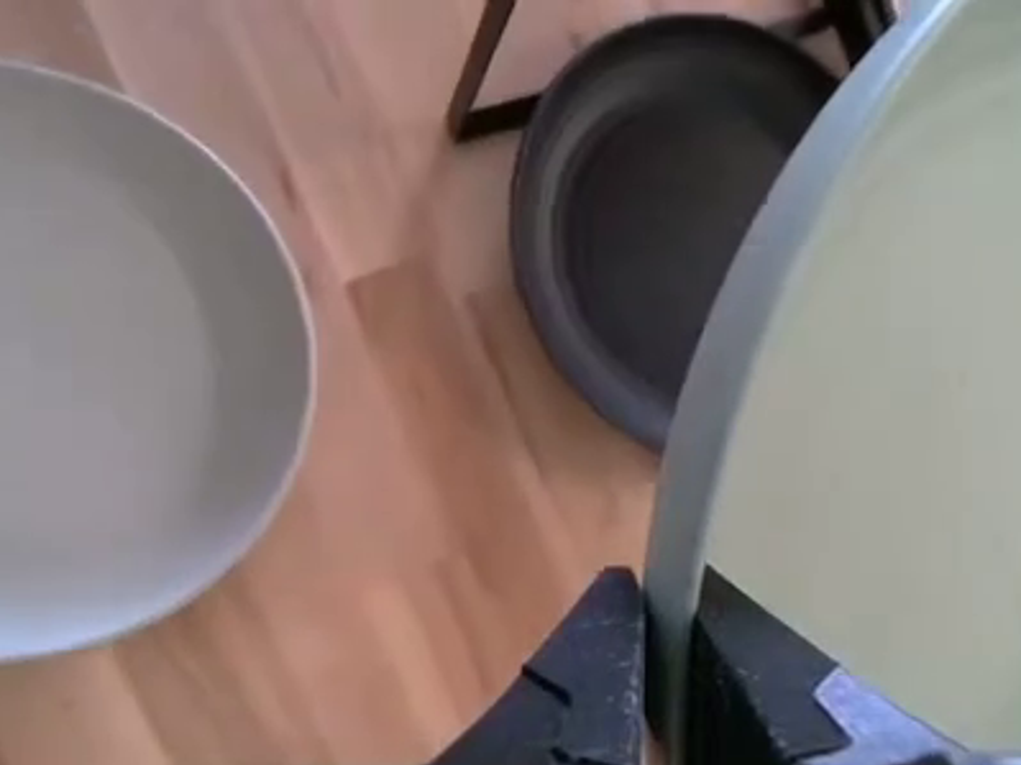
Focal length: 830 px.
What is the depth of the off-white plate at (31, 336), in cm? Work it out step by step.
Physical span ≈ 19.6 cm
Opposite edges: (28, 67), (28, 656)
Span in pixels = 656 - 67 = 589 px
Depth = focal length * physical span / span in pixels = 830 * 19.6 / 589 = 27.6 cm
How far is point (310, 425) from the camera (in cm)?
30.1
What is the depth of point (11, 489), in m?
0.290
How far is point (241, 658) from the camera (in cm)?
31.7
